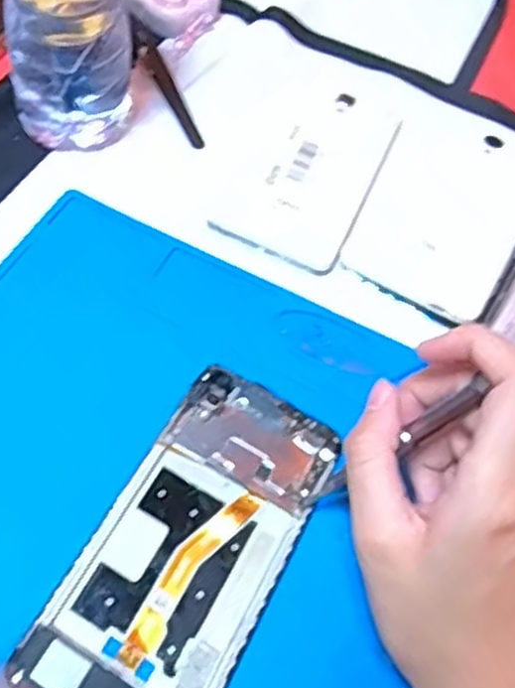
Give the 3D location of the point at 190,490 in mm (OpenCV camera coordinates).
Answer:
(-29, 61, 323)

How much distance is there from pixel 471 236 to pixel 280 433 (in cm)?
16.5

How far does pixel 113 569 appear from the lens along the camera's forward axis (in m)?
0.30

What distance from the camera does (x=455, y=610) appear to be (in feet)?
0.85

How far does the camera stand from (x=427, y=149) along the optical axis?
1.466ft

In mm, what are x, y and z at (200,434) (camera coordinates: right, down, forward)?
(-25, 39, 333)

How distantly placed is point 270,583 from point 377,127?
0.27m

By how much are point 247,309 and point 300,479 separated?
0.09 meters

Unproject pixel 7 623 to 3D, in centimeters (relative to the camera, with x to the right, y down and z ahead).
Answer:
(-9.3, 10.4, 28.9)

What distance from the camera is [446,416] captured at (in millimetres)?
275

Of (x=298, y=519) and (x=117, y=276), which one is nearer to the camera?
(x=298, y=519)

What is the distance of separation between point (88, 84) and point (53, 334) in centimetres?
13.7

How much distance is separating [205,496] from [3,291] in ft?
0.46

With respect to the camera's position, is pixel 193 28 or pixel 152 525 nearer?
pixel 152 525

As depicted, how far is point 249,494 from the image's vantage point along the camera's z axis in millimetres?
325

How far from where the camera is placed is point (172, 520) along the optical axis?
1.037 ft

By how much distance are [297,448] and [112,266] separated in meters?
0.13

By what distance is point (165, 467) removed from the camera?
32.6cm

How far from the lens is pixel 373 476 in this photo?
0.892 feet

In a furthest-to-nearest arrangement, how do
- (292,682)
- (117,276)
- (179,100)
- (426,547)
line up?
(179,100) > (117,276) > (292,682) > (426,547)

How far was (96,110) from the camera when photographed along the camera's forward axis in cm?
40.8

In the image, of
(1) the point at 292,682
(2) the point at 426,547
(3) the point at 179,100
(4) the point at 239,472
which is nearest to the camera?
(2) the point at 426,547
